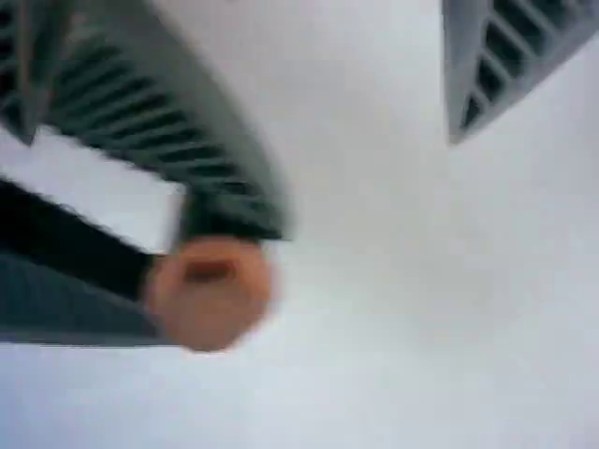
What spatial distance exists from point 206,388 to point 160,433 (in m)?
0.03

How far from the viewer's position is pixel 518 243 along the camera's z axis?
26.8 cm

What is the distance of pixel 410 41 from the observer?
301 mm

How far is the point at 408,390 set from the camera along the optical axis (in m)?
0.24

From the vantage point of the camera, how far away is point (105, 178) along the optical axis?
27.0 centimetres

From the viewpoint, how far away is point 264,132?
0.28m

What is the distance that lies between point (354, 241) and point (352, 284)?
0.088ft

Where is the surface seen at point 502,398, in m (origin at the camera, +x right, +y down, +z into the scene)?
(0.118, 0.100, 0.246)

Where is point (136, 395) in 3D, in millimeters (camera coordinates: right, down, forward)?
(-92, 96, 240)

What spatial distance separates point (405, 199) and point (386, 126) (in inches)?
2.06

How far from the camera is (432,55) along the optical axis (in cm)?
30.0

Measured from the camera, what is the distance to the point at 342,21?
30.4cm

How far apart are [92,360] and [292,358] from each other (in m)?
0.12

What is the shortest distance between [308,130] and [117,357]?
18.2cm

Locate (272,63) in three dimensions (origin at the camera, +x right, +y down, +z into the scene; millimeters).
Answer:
(-18, -112, 294)

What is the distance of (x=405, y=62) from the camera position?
29.7 cm

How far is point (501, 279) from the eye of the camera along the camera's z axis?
26.3cm

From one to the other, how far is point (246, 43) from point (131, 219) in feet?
0.47
